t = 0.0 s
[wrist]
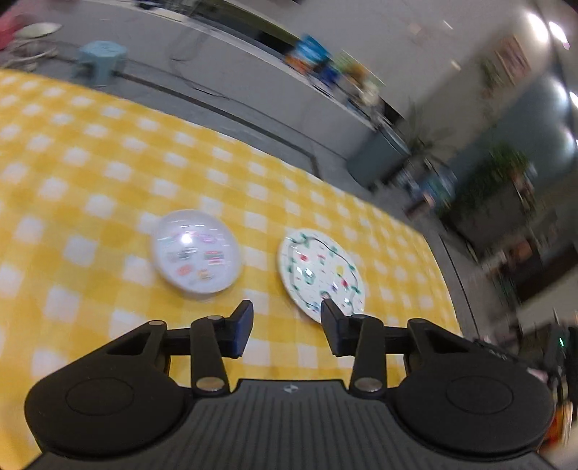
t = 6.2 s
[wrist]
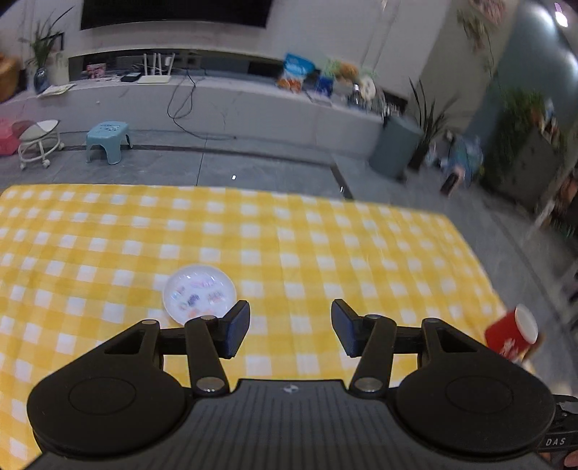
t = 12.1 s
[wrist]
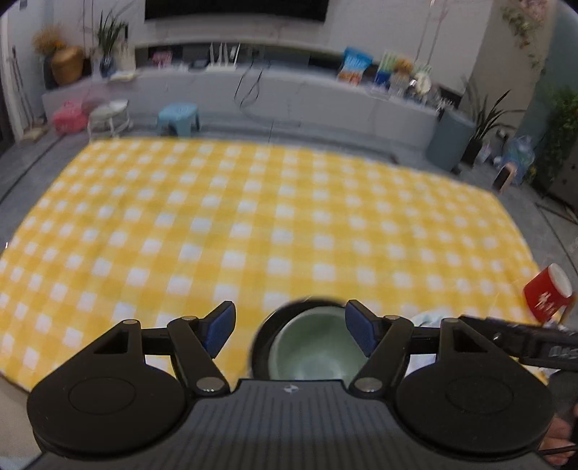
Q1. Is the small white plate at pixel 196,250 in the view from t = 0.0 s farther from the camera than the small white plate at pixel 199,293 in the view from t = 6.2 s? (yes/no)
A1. no

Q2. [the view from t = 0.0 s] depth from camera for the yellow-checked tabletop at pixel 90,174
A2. 235 mm

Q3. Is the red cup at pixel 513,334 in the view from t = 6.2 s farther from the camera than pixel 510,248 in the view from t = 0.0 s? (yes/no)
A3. no

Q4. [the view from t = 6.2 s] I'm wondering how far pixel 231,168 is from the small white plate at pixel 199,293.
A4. 1084 mm

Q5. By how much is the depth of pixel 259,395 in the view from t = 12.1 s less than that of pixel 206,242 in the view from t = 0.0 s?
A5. 226 mm

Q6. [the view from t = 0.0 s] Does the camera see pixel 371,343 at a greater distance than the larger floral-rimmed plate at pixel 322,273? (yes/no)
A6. no

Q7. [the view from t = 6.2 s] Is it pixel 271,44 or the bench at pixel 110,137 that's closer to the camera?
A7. the bench at pixel 110,137

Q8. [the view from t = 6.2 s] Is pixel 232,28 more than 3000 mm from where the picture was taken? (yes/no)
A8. no

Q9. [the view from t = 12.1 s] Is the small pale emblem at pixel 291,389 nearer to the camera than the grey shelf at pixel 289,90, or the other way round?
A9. the small pale emblem

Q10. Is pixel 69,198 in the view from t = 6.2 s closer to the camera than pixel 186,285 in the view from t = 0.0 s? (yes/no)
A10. no

